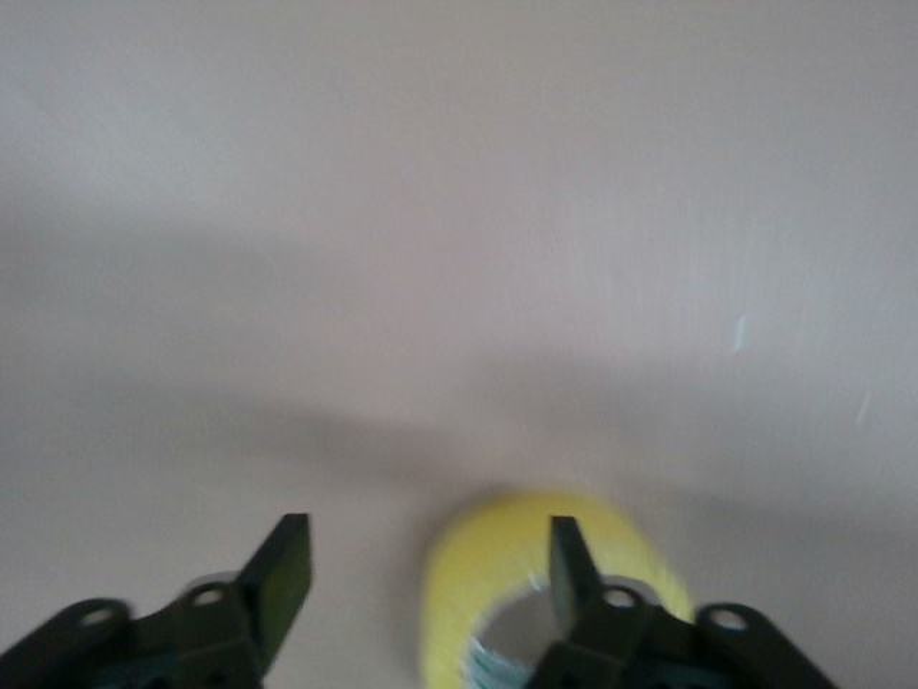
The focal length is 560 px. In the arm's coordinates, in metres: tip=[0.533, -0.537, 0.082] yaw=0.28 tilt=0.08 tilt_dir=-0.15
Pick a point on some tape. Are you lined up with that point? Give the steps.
Tape: pixel (489, 559)
Spot straight below the gripper: (426, 466)
Gap right in the picture ≈ 0.025 m
Gap up in the picture ≈ -0.029 m
Picture right, in the arm's axes = (cos(yaw), sin(yaw)) = (cos(0.28), sin(0.28)) = (0.961, 0.276)
Picture up, in the arm's axes = (-sin(yaw), cos(yaw)) = (-0.276, 0.961)
Move = gap right × picture right + gap up × picture up = 0.025 × (0.961, 0.276) + (-0.029) × (-0.276, 0.961) = (0.032, -0.021) m
New position = tip + move = (0.533, -0.537) + (0.032, -0.021) = (0.565, -0.558) m
Length of the move = √(0.032² + (-0.021)²) = 0.038 m
Lined up (within 0.02 m)? 0.038 ≥ 0.02, so no
